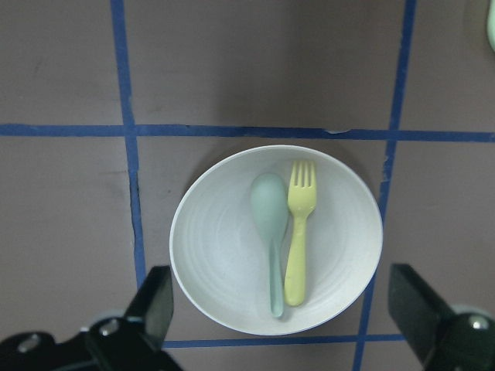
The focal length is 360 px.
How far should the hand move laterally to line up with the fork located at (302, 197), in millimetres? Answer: Looks like 29 mm right.
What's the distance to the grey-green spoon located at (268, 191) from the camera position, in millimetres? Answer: It's 339 mm away.
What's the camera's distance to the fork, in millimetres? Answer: The camera is 332 mm from the fork.
